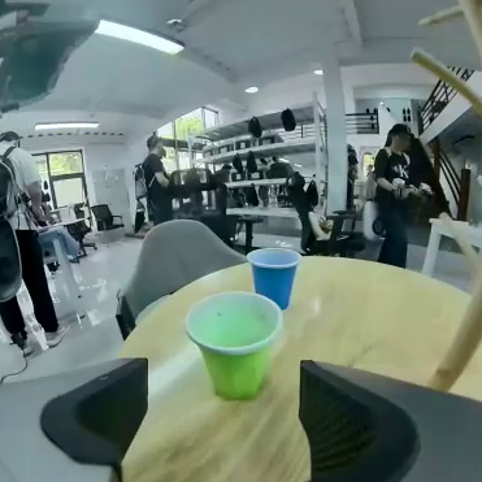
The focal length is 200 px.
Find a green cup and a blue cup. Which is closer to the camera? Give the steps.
Green cup: pixel (233, 341), depth ≈ 18.1 cm
Blue cup: pixel (274, 277), depth ≈ 24.7 cm
Comparison: 18.1 < 24.7
Closer to the camera: green cup
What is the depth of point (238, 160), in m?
2.430
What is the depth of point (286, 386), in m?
0.169
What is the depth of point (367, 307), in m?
0.261
